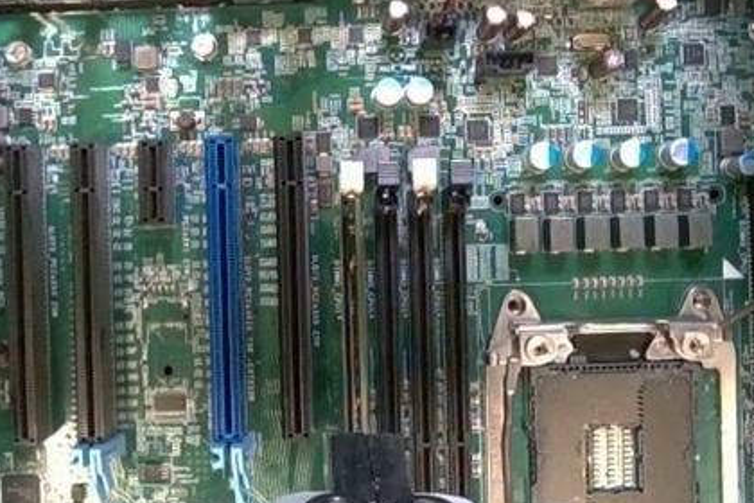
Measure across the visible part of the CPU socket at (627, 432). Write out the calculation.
Physical span ≈ 7.8 cm
Endpoints: (486, 435), (739, 430)
Span in pixels = √((739 - 486)² + (435 - 430)²) = 253 px
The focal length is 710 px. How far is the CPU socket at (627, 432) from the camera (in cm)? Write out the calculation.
Depth = focal length × physical span / span in pixels = 710 × 7.8 / 253 = 21.9 cm
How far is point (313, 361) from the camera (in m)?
0.218
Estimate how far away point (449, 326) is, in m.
0.215
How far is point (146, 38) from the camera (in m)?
0.220
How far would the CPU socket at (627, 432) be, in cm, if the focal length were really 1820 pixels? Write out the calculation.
Depth = focal length × physical span / span in pixels = 1820 × 7.8 / 253 = 56.1 cm
